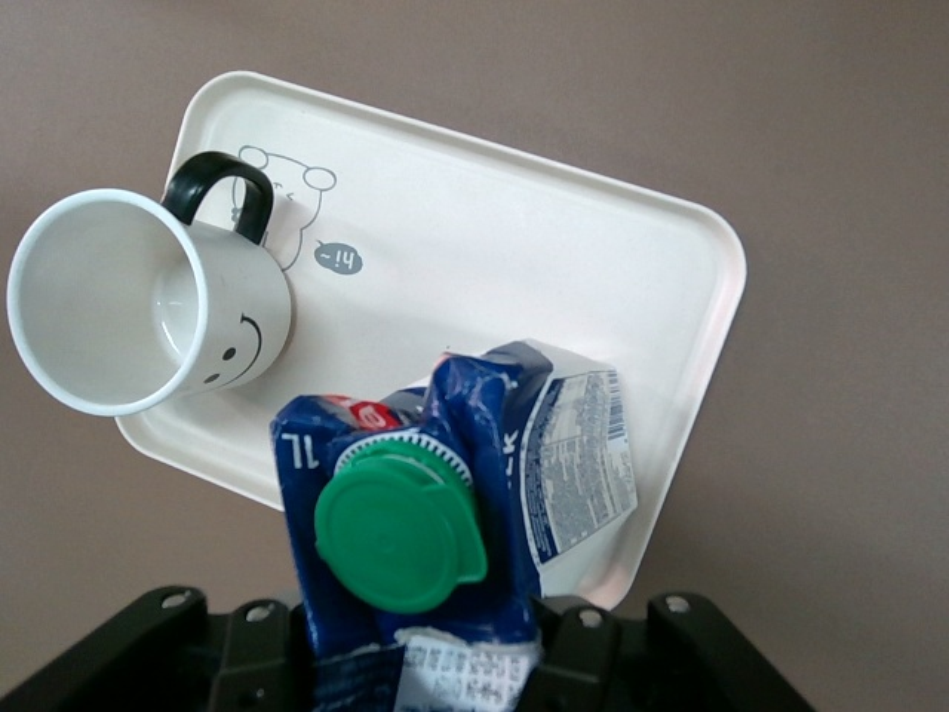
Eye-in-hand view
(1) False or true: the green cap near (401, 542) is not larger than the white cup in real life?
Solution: True
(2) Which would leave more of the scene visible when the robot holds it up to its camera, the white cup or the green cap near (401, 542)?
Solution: The green cap
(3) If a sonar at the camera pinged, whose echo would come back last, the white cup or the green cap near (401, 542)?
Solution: The white cup
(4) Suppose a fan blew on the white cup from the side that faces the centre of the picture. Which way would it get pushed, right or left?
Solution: Left
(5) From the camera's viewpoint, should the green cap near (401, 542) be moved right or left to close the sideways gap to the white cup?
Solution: Left
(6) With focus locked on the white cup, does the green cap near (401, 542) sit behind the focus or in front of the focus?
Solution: In front of the focus
